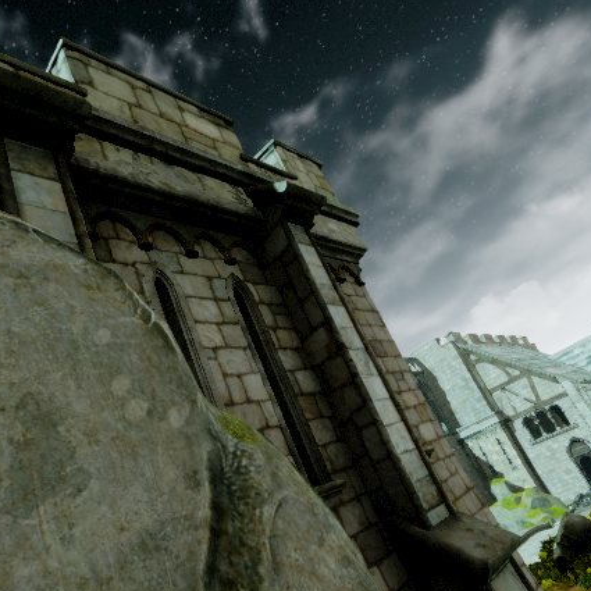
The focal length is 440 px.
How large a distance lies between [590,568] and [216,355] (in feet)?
41.2

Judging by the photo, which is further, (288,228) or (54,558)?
(288,228)

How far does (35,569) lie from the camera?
0.99m

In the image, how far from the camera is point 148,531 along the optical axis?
47.8 inches

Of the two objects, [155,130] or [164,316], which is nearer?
[164,316]

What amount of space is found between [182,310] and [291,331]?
1.43 m

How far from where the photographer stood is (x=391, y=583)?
381 centimetres

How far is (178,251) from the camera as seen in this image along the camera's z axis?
15.8 feet

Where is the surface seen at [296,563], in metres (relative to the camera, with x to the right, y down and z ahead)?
(0.00, 0.92, 1.42)

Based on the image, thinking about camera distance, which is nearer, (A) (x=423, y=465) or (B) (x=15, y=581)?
(B) (x=15, y=581)

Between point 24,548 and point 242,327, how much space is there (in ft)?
12.2

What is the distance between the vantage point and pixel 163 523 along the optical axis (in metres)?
1.26

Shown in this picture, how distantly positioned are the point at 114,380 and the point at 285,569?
2.77ft

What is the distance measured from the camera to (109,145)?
4.75 m

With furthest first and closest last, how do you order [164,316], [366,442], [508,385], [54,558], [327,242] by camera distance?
[508,385]
[327,242]
[366,442]
[164,316]
[54,558]

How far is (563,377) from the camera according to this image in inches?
1161

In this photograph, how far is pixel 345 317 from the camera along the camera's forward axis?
5.35 m

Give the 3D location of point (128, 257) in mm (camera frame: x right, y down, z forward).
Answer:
(-1565, -324, 4263)

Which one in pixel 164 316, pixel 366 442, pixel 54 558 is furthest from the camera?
pixel 366 442

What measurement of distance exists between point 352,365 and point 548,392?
31.0m

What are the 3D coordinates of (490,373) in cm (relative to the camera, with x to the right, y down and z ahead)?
(1462, 599, 3283)

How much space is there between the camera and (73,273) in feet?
5.28

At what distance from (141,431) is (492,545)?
3808 mm
